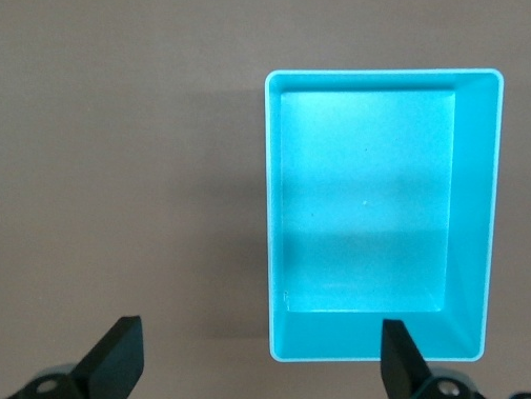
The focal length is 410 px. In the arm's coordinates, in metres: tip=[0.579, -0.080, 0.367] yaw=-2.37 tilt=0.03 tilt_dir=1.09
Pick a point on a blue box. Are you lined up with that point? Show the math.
Blue box: pixel (485, 213)
Where the gripper would land: (288, 192)
Gap right in the picture: about 0.214 m
Gap up in the picture: about -0.010 m
Picture right, in the arm's axes = (cos(yaw), sin(yaw)) = (cos(-2.37), sin(-2.37)) = (-0.717, -0.697)
Picture up, in the arm's axes = (-sin(yaw), cos(yaw)) = (0.697, -0.717)
Move = gap right * picture right + gap up * picture up = 0.214 * (-0.717, -0.697) + (-0.010) * (0.697, -0.717) = (-0.160, -0.142) m
Target = tip + move = (0.579, -0.080) + (-0.160, -0.142) = (0.419, -0.222) m
Length of the move = sqrt((-0.160)^2 + (-0.142)^2) = 0.214 m
Lined up (within 0.02 m)? 0.214 >= 0.02, so no
